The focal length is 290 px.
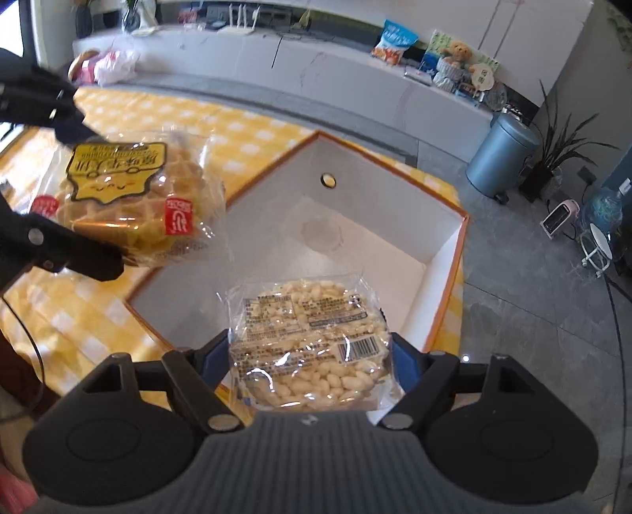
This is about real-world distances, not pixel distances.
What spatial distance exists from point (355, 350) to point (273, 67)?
1641 mm

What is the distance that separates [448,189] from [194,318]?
1.599ft

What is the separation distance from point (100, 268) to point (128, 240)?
0.020 metres

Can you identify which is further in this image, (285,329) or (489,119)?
(489,119)

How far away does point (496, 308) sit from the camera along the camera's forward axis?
907mm

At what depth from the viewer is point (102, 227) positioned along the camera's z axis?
107mm

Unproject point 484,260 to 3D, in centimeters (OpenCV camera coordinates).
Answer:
(67.1, -2.1, 101.9)

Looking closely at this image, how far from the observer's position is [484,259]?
1.023 metres

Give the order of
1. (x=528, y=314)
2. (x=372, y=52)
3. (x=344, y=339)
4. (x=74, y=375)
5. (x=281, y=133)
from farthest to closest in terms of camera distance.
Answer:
1. (x=372, y=52)
2. (x=528, y=314)
3. (x=281, y=133)
4. (x=74, y=375)
5. (x=344, y=339)

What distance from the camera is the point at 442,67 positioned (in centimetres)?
116.1

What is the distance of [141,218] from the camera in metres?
0.117

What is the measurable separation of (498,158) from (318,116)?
905 millimetres

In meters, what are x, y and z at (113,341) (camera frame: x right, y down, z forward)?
(-0.213, 0.080, 0.258)

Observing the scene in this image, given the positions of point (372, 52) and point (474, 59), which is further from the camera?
point (372, 52)

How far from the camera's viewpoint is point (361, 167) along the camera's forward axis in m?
0.344

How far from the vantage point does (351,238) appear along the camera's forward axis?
1.295ft

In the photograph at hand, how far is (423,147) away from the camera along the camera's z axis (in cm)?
138.2
